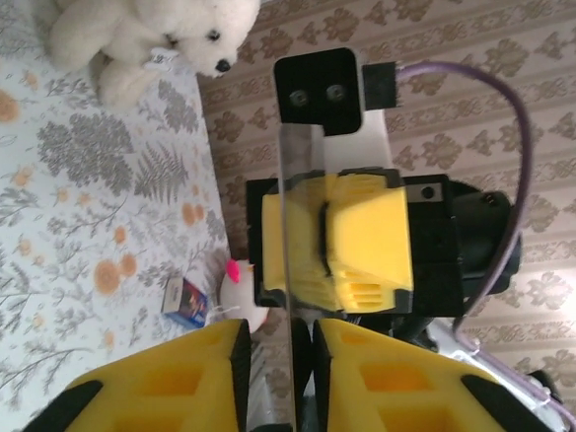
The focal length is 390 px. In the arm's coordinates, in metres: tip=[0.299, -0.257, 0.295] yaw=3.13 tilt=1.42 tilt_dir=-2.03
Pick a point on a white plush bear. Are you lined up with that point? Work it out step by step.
White plush bear: pixel (152, 18)
Going straight down, the gripper lands: left of the image
Offset right in the image ~ 0.057 m
Offset up in the image ~ 0.351 m
Image right, in the arm's axes = (cos(yaw), sin(yaw)) = (cos(3.13), sin(3.13)) = (-1.000, 0.012)
Image up, in the arm's axes = (-sin(yaw), cos(yaw)) = (-0.012, -1.000)
Move = offset right * image right + offset up * image up = 0.057 * (-1.000, 0.012) + 0.351 * (-0.012, -1.000) = (-0.061, -0.350) m
Target = tip + move = (0.299, -0.257) + (-0.061, -0.350) = (0.238, -0.607) m
Distance to move = sqrt((-0.061)**2 + (-0.350)**2) = 0.355 m
Lined up (within 0.02 m)? 0.355 >= 0.02, so no
